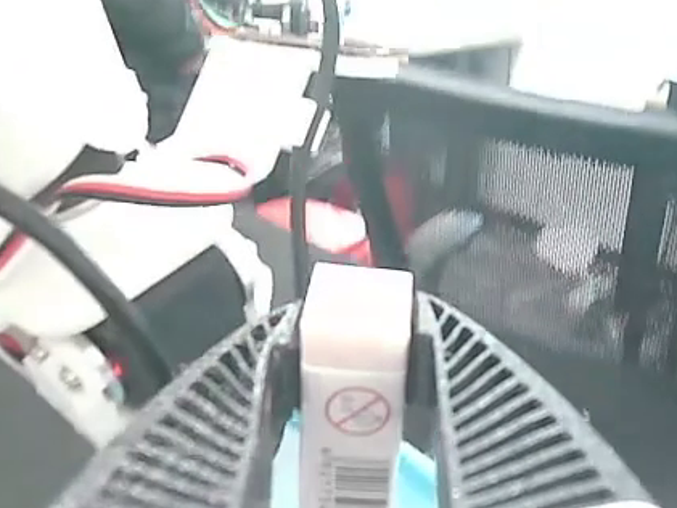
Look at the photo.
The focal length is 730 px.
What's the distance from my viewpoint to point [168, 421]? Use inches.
3.9 inches
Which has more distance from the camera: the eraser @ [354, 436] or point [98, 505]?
the eraser @ [354, 436]
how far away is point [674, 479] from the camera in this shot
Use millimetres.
396 millimetres
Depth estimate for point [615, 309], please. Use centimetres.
50.8 centimetres
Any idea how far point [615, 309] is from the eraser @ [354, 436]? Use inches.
16.9 inches
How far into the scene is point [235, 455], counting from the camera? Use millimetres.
93 millimetres
